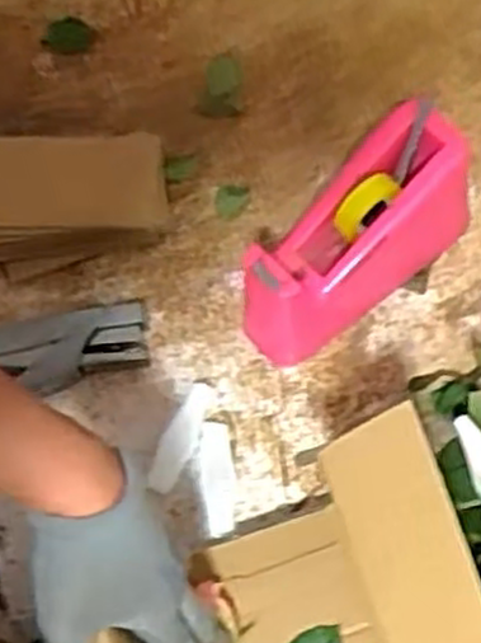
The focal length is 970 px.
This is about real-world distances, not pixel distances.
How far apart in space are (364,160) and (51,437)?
12.96 inches

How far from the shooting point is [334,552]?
26.56 inches

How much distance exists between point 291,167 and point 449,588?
0.430m

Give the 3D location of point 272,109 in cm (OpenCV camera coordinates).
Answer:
(2.9, -17.5, 84.8)

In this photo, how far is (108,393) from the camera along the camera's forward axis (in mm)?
776

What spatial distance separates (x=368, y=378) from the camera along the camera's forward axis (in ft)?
2.454

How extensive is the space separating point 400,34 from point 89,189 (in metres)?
0.298

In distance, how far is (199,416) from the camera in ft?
2.421

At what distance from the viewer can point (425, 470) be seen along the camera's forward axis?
0.518 m

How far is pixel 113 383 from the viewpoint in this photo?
77.4 cm

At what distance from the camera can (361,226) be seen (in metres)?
0.714

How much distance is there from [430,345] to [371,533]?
0.827 ft

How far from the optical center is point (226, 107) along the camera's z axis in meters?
0.856

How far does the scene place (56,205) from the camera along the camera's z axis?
79.6cm

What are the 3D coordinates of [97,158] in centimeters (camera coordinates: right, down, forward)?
(-10.9, -12.5, 80.9)

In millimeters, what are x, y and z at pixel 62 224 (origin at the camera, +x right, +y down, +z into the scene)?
(-134, -72, 796)

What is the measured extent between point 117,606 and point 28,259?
0.362m
